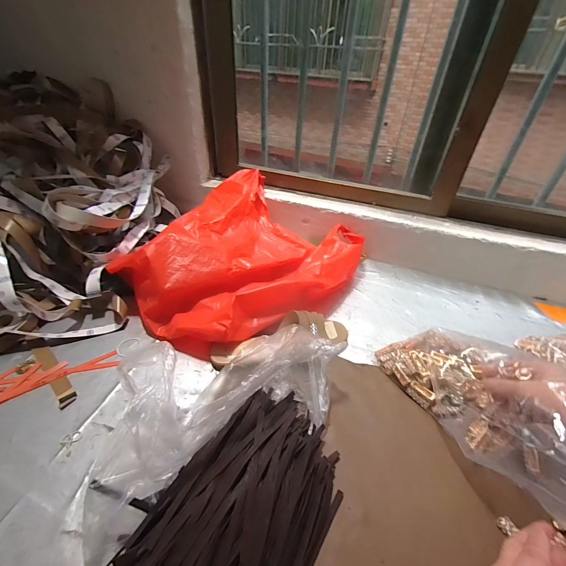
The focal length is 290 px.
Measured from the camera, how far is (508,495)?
1.163ft

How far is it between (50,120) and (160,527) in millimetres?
826

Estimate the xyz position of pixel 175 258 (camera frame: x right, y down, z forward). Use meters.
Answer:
(-0.196, -0.045, 0.527)

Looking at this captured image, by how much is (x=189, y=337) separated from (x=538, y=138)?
1.054 metres

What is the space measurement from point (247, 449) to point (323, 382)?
0.145 m

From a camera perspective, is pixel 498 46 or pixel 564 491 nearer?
pixel 564 491

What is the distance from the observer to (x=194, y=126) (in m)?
0.733

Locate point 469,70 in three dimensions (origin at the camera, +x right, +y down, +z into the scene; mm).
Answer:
(360, -409, 558)

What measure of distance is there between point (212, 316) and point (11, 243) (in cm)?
38.2

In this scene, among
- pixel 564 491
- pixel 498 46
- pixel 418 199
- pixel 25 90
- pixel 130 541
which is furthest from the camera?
pixel 25 90

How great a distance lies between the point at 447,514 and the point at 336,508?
13.1cm

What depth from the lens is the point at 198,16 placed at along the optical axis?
63.1cm

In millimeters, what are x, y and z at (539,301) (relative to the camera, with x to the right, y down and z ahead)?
(581, 41, 657)

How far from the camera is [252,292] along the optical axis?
0.496m

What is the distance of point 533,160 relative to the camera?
839 millimetres

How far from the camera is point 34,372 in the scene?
456 millimetres

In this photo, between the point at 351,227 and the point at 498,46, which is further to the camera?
the point at 351,227

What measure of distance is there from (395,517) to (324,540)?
0.088 metres

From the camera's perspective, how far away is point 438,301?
2.100 ft

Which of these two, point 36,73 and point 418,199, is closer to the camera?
point 418,199

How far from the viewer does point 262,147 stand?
854 millimetres

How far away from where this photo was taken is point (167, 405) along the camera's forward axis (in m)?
0.322

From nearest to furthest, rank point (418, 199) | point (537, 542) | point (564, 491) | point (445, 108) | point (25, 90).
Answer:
1. point (537, 542)
2. point (564, 491)
3. point (445, 108)
4. point (418, 199)
5. point (25, 90)
